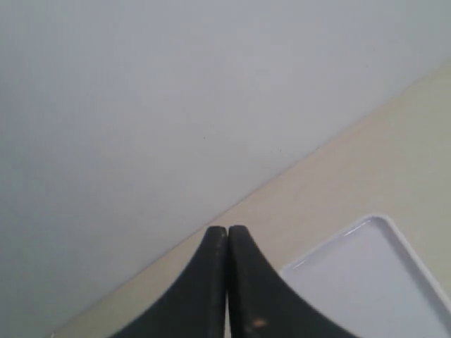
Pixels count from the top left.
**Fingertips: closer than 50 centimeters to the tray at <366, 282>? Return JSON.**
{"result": true}

